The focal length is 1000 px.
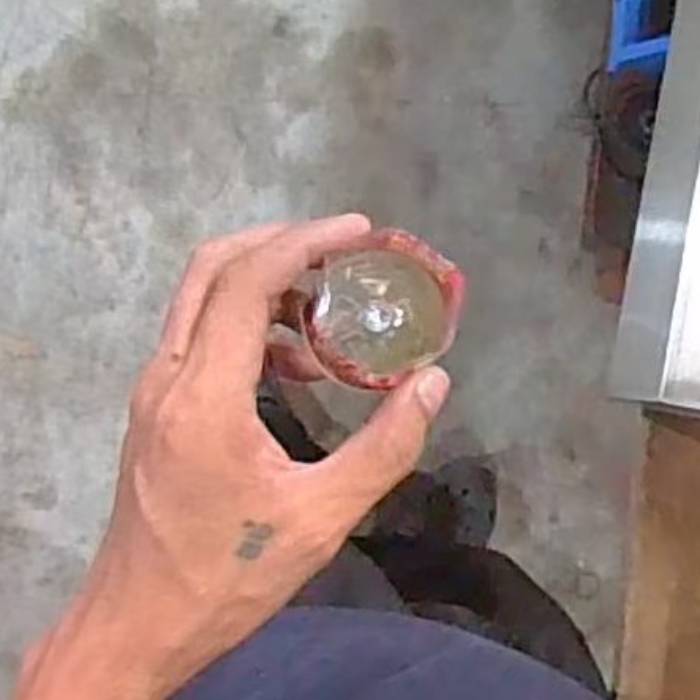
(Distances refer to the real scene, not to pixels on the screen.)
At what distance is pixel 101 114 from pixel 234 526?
3.510 ft

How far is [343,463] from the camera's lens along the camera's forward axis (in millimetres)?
324

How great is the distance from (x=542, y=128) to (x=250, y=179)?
38.1 cm

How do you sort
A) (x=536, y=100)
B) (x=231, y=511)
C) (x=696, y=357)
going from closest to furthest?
(x=231, y=511)
(x=696, y=357)
(x=536, y=100)

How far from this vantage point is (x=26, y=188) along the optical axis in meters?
1.283

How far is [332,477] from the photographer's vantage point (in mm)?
322

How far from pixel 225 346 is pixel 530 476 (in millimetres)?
1009

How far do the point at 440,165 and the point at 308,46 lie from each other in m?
0.229

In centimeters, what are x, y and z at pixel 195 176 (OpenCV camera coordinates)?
(-19.9, -22.4, 128.9)

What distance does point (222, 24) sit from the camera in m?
1.282

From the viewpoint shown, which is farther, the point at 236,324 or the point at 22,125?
the point at 22,125

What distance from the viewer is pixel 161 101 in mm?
1281

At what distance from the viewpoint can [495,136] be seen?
1.274m

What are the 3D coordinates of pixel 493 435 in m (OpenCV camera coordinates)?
(0.183, 0.108, 1.273)

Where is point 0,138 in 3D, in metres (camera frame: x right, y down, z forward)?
(-0.441, -0.268, 1.273)

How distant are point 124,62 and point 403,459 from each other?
1.074m

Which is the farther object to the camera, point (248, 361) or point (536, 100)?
point (536, 100)

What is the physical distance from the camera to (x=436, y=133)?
1.280m

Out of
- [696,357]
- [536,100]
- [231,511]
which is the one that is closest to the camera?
[231,511]

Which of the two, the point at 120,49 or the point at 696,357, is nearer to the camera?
the point at 696,357

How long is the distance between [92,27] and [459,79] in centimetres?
47.6

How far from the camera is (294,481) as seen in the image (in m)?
0.319

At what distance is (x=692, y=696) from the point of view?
0.549m
